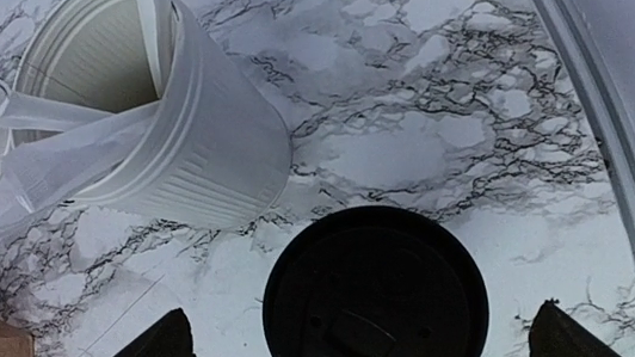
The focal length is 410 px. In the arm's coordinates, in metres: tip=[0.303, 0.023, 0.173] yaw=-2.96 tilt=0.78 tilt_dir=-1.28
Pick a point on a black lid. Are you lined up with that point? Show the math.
Black lid: at (376, 317)
Spot straight below the gripper: (375, 316)
Offset right in the image: about 0.000 m
Offset up in the image: about -0.001 m
Image right, in the arm's axes = (cos(yaw), sin(yaw)) = (cos(-2.96), sin(-2.96)) = (-0.984, -0.181)
Image up, in the arm's axes = (-sin(yaw), cos(yaw)) = (0.181, -0.984)
Move = offset right * image right + offset up * image up = 0.000 * (-0.984, -0.181) + (-0.001) * (0.181, -0.984) = (0.000, 0.001) m
New position = tip + move = (0.303, 0.023) + (0.000, 0.001) = (0.303, 0.024) m
Length of the move = sqrt(0.000^2 + 0.001^2) = 0.001 m
Lined up (within 0.02 m)? 0.001 < 0.02, so yes
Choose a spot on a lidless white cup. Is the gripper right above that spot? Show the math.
Lidless white cup: at (209, 165)
Spot straight below the gripper: (375, 316)
Offset right in the image: about -0.075 m
Offset up in the image: about 0.062 m
Image right, in the arm's axes = (cos(yaw), sin(yaw)) = (cos(-2.96), sin(-2.96)) = (-0.984, -0.181)
Image up, in the arm's axes = (-sin(yaw), cos(yaw)) = (0.181, -0.984)
Move = offset right * image right + offset up * image up = -0.075 * (-0.984, -0.181) + 0.062 * (0.181, -0.984) = (0.085, -0.047) m
New position = tip + move = (0.303, 0.023) + (0.085, -0.047) = (0.388, -0.024) m
Length of the move = sqrt(0.085^2 + (-0.047)^2) = 0.097 m
Lined up (within 0.02 m)? 0.097 >= 0.02, so no
